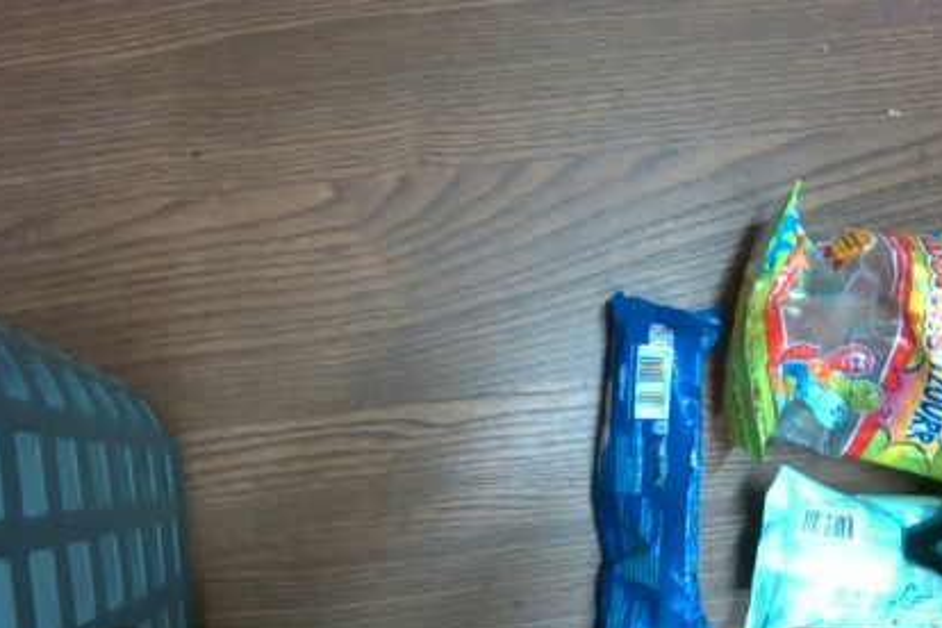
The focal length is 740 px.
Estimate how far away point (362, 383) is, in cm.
38.3
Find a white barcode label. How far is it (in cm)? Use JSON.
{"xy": [651, 356], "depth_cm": 36.3}
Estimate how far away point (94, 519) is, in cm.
25.4
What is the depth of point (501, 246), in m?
0.392
